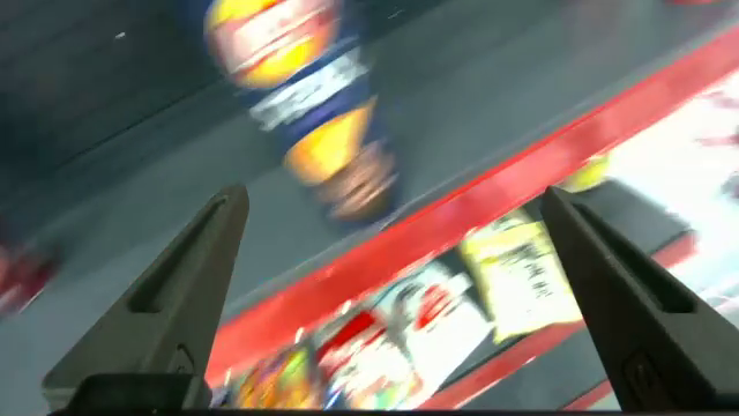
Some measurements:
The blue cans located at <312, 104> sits 21.1 centimeters from the camera.
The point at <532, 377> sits 91.7 centimeters from the camera.
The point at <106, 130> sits 45.0 centimeters from the camera.
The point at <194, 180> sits 43.1 centimeters from the camera.
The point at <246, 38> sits 18.3 centimeters from the camera.
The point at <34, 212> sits 47.2 centimeters from the camera.
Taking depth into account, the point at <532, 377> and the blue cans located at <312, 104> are 94.2 centimeters apart.
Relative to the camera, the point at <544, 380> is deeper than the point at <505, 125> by 58.9 centimeters.
